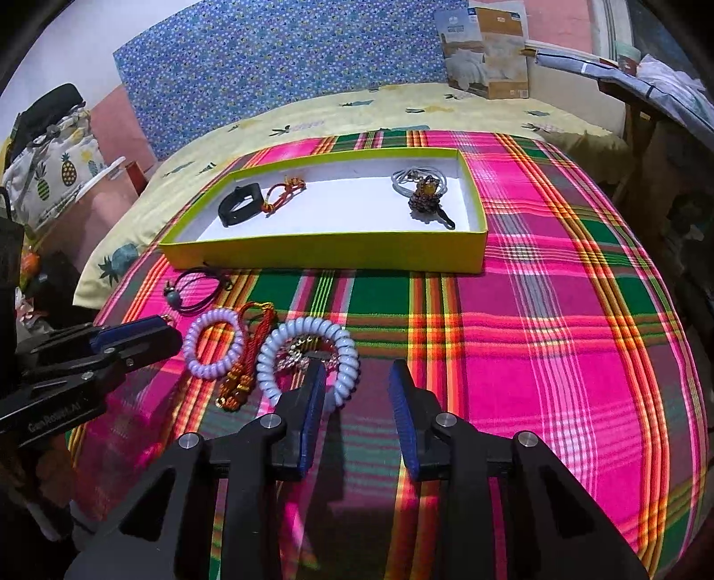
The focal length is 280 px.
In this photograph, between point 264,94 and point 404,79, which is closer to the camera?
point 264,94

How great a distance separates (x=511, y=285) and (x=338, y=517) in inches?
6.47

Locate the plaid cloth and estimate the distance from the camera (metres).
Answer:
[558, 312], 0.138 metres

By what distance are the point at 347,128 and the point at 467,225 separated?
2.247 feet

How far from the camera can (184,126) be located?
3.396ft

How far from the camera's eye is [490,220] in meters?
0.203

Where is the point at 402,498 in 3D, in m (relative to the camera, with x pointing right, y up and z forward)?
(0.020, -0.085, 0.094)

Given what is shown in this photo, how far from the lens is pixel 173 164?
3.028ft

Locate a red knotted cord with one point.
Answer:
(250, 353)

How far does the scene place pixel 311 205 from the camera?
0.256m

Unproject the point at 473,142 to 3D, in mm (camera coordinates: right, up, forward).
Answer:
(171, 227, 323)

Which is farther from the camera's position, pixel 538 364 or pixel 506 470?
pixel 538 364

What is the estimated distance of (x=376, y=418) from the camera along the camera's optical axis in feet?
0.400

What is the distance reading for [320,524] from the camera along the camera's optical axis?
0.291ft

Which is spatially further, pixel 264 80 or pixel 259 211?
pixel 264 80

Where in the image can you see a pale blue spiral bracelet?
(308, 357)

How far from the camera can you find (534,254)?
0.562 feet

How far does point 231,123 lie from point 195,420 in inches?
59.55

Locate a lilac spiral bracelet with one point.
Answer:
[214,348]

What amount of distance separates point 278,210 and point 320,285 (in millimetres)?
121

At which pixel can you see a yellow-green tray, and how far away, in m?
[326,257], 0.181 m

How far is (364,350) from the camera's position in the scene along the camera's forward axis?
148 mm
